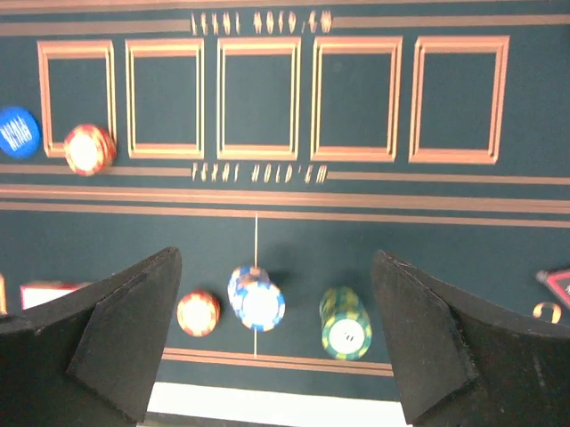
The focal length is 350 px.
The gripper's remaining advance to be level with the dark red triangular marker is 2.9 inches.
The dark red triangular marker lies to the gripper's right.
